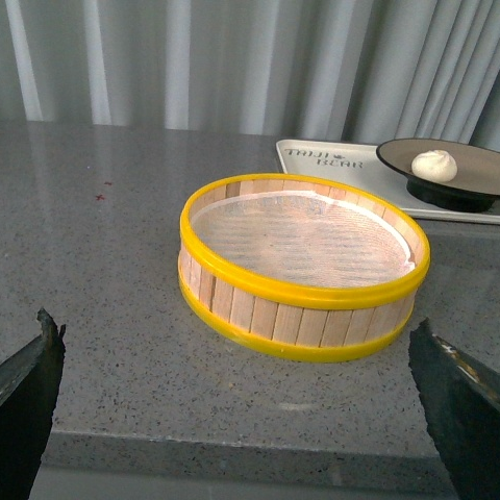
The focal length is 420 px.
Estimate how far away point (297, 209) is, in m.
0.464
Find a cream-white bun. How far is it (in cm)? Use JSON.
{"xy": [432, 166], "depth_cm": 54.4}
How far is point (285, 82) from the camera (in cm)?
76.9
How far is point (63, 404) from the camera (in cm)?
27.5
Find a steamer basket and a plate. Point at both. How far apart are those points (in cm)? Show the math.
Steamer basket: pixel (284, 318), depth ≈ 29.9 cm
Plate: pixel (491, 176), depth ≈ 57.8 cm
Offset in the image plane ≈ 38.4 cm
Depth offset = 57.8 - 29.9 = 27.9 cm
Straight-line distance = √(offset in the image plane² + depth offset²) = √(38.4² + 27.9²) = 47.5 cm
